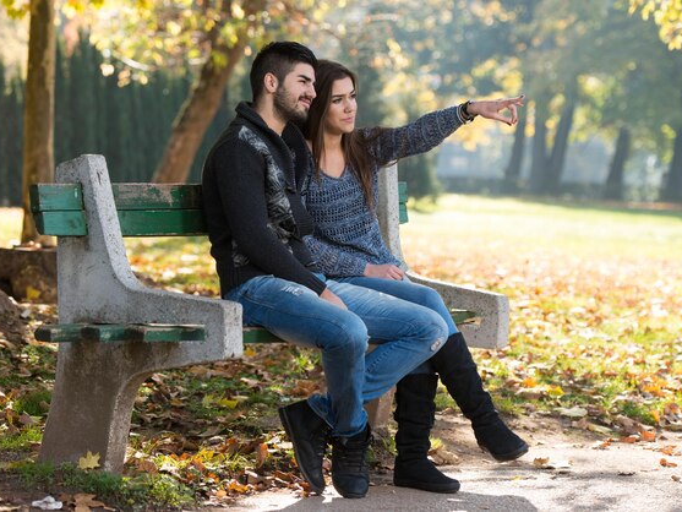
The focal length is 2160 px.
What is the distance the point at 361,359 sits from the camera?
24.6 feet

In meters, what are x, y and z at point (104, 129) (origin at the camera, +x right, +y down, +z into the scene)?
(-4.73, -2.54, 43.20)

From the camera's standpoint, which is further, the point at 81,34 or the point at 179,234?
the point at 81,34

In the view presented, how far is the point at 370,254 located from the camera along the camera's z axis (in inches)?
344

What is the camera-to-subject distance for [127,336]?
23.2 ft

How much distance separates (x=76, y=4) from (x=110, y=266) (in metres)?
10.3

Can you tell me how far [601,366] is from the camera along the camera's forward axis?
43.6 ft

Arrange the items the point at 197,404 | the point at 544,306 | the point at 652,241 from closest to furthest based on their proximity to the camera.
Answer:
1. the point at 197,404
2. the point at 544,306
3. the point at 652,241

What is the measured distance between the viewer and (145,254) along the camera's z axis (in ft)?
82.2

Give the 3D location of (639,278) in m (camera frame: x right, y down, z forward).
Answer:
(3.41, 0.26, 24.65)

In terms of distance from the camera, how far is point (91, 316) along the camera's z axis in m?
7.78

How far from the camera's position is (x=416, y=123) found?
8957mm

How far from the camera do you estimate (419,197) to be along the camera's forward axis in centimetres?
5738

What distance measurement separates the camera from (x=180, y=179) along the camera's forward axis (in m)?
28.4

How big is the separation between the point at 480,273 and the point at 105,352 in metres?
16.2

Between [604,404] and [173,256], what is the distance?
13.4 meters

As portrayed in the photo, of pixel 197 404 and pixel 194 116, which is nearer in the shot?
pixel 197 404

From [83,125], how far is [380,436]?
33.9m

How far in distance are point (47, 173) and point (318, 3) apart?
1775 cm

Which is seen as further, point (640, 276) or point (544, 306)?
point (640, 276)

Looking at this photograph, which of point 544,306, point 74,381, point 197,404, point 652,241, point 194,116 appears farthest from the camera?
point 652,241

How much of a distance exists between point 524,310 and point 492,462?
27.9 ft

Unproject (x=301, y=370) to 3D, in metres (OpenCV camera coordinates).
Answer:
(-0.22, 0.64, 12.13)
